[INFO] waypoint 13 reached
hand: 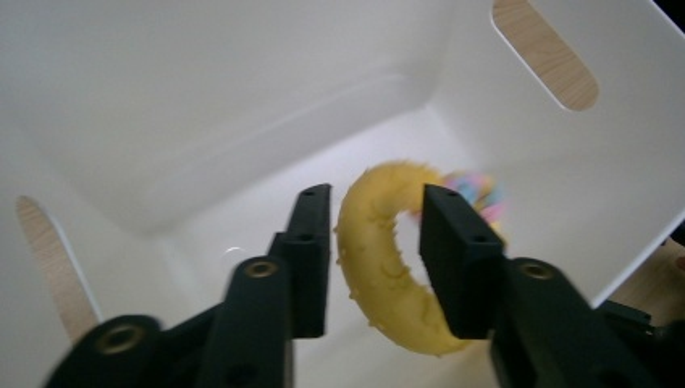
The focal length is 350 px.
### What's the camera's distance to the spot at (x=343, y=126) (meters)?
0.267 metres

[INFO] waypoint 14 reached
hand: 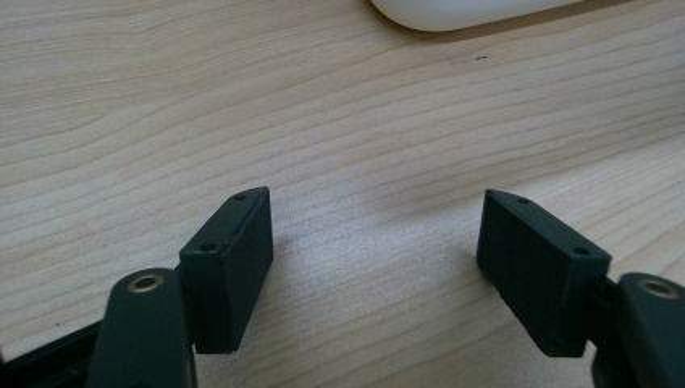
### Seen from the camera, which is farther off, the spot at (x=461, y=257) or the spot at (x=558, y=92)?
the spot at (x=558, y=92)

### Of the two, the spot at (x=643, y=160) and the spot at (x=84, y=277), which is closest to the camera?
the spot at (x=84, y=277)

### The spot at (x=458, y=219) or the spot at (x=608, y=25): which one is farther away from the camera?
the spot at (x=608, y=25)

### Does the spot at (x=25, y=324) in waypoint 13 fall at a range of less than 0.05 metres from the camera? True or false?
false

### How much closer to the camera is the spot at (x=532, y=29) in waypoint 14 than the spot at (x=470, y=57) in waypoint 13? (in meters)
0.080 metres

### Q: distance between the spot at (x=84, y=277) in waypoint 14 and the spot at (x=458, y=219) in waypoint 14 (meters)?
0.115 metres

